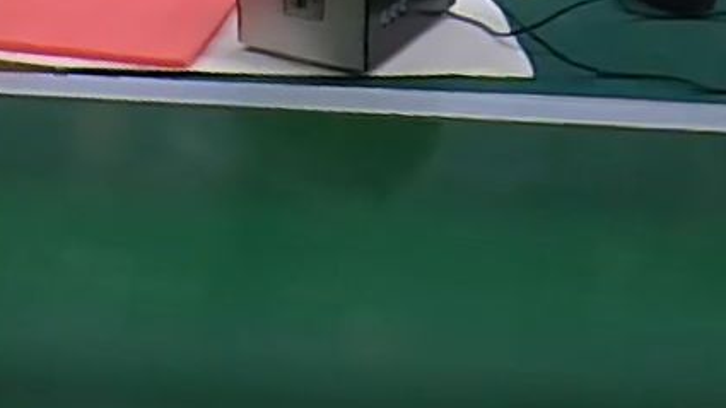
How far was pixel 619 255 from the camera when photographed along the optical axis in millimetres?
1191

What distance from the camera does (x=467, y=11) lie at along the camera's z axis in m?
0.93

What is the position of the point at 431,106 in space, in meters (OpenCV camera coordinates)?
(0.057, -0.081, 0.824)

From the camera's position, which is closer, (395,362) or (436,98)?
(436,98)

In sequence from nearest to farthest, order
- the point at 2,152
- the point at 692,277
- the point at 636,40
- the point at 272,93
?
the point at 272,93, the point at 636,40, the point at 692,277, the point at 2,152

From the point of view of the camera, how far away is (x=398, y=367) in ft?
4.29

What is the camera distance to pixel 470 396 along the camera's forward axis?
1277 millimetres

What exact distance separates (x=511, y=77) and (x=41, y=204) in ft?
2.39

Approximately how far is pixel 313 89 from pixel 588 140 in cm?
48.3

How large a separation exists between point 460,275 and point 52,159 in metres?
0.55

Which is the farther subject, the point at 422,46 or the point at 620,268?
the point at 620,268

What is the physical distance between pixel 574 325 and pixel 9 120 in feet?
2.48

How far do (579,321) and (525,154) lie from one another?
0.21 metres

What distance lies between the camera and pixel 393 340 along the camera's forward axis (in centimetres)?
130.9

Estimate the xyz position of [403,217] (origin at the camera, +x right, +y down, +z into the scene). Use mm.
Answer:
(53, 17, 1290)

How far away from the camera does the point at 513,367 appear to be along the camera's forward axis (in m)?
1.25

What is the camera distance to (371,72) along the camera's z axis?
829mm

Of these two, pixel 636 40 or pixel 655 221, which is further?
pixel 655 221

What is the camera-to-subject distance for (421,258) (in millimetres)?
1291

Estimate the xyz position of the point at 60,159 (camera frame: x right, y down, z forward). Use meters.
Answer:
(-0.397, -0.058, 1.281)

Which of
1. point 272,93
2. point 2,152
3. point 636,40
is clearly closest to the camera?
point 272,93

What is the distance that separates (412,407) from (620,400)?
10.59 inches

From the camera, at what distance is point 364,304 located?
4.306 ft
